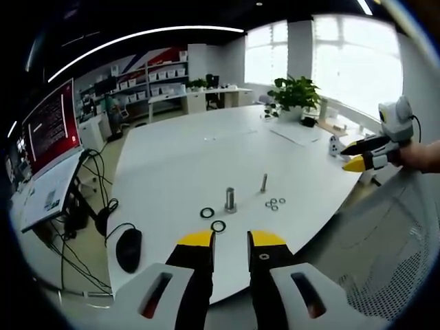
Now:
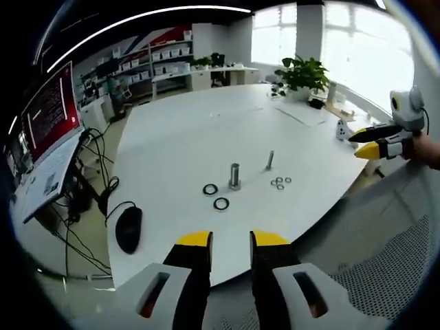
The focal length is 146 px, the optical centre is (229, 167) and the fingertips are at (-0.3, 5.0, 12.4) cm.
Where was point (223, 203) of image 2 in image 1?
[220, 226]
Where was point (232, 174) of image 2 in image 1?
[228, 198]
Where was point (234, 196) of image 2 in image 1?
[230, 219]
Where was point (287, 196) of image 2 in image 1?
[282, 216]
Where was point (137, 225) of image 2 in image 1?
[137, 246]
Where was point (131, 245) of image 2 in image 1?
[132, 266]
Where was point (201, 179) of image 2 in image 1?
[197, 203]
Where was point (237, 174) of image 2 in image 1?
[232, 198]
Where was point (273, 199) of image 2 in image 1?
[268, 220]
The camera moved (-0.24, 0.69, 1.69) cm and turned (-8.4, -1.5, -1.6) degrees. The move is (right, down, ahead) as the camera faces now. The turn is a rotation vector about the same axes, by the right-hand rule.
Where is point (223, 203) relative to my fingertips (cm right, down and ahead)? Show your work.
Same point in image 1: (220, 226)
Lens distortion: small
Corrected for the turn = (220, 226) rotated by (8.4, 1.5, 1.6) degrees = (223, 202)
Shift in y = 202 - 203 = -1 px, too small to triangulate
Depth by eye ~ 31.7 cm
Right of the camera ~ -1.4 cm
Down from the camera ~ 8.1 cm
From the fingertips = (right, down, depth) - fingertips = (-1.4, 8.1, 31.7) - (-0.3, 5.0, 12.4) = (-1.1, 3.1, 19.3) cm
Between the fingers? no
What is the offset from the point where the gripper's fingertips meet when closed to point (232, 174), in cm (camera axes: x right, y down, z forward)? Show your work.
Same point in image 1: (228, 198)
Lens distortion: small
Corrected for the turn = (228, 198) rotated by (8.4, 1.5, 1.6) degrees = (231, 176)
Shift in y = 176 - 174 = 2 px, too small to triangulate
Depth by eye ~ 31.8 cm
Right of the camera = (x - centre x) * depth / focal length = (232 - 229) * 31.8 / 146 = 0.7 cm
Down from the camera = (y - centre y) * depth / focal length = (174 - 167) * 31.8 / 146 = 1.5 cm
From the fingertips = (right, down, depth) - fingertips = (0.7, 1.5, 31.8) - (-0.3, 5.0, 12.4) = (1.0, -3.5, 19.4) cm
Between the fingers? no
